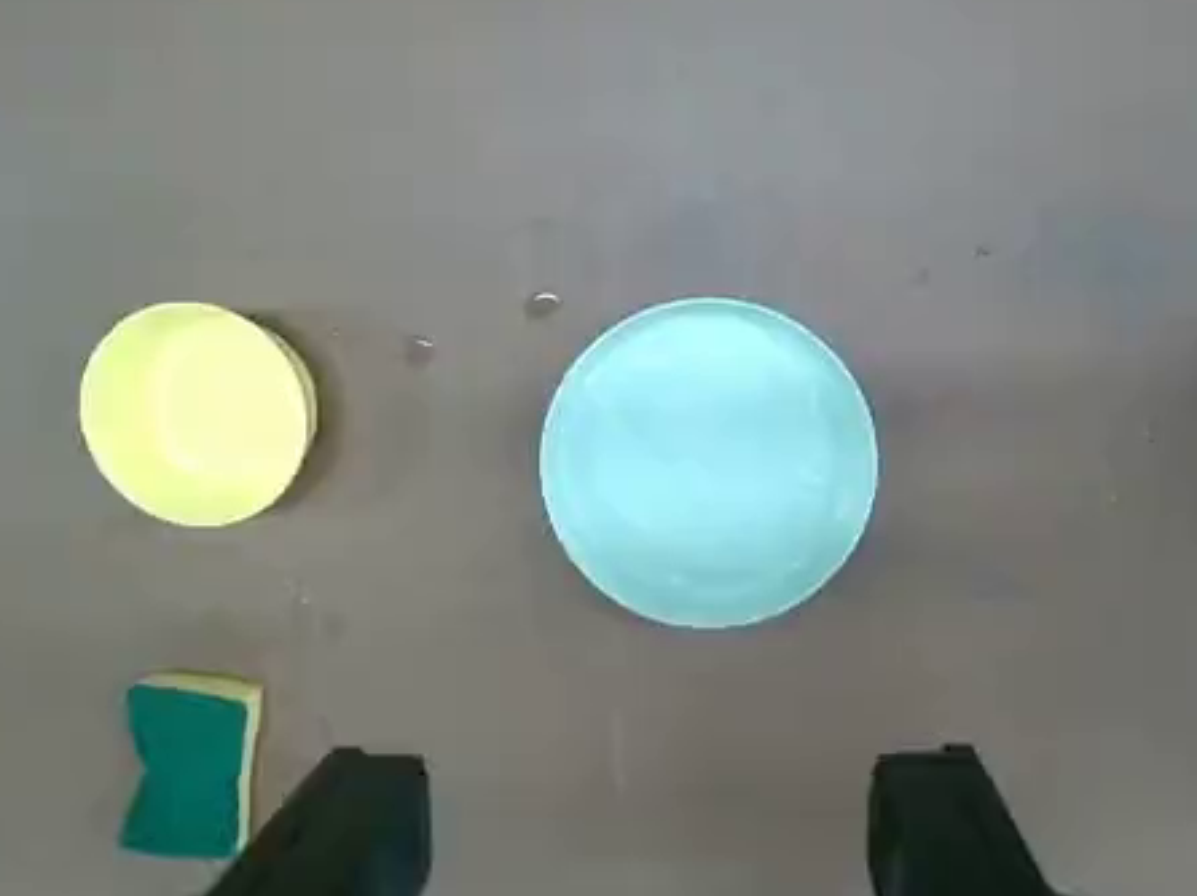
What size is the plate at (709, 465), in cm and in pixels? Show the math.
True span ≈ 18.4 cm
Edges: (540, 462), (876, 462)
Span in the image = 876 − 540 = 336 px
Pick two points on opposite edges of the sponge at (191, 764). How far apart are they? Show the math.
True span ≈ 6.5 cm
Edges: (140, 760), (250, 769)
Span in the image = √((250 − 140)² + (769 − 760)²) = 110 px
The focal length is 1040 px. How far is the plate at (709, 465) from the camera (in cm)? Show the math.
Distance = focal length × true span / span in the image = 1040 × 18.4 / 336 = 57.0 cm
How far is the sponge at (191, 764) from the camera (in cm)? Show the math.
Distance = focal length × true span / span in the image = 1040 × 6.5 / 110 = 61.5 cm
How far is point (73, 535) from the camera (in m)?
0.597
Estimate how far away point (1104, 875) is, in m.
0.630
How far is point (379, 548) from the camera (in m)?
0.597
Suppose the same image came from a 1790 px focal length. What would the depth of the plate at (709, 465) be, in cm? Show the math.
Distance = focal length × true span / span in the image = 1790 × 18.4 / 336 = 98.0 cm
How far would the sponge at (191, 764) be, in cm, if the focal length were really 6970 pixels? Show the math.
Distance = focal length × true span / span in the image = 6970 × 6.5 / 110 = 411.9 cm
